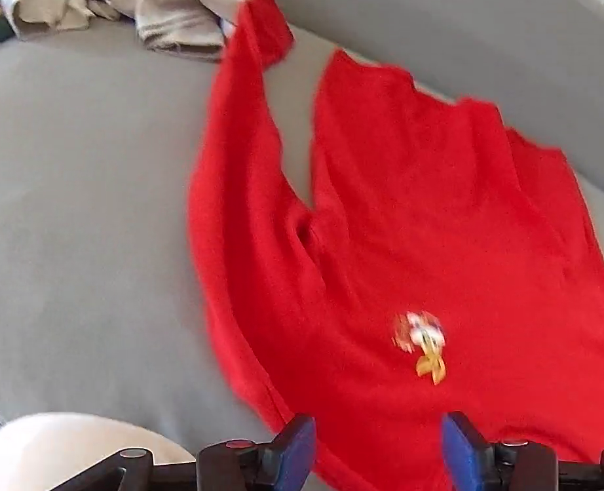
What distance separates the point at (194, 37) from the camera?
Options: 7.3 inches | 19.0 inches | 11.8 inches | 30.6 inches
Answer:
19.0 inches
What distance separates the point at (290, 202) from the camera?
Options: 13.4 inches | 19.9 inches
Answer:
13.4 inches
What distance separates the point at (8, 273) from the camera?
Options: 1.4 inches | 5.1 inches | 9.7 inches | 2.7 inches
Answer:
9.7 inches
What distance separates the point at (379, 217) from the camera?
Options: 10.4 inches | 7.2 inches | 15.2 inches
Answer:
15.2 inches
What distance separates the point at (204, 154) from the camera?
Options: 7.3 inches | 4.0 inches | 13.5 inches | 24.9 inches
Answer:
13.5 inches
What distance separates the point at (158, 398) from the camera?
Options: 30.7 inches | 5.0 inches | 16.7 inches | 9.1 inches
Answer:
9.1 inches
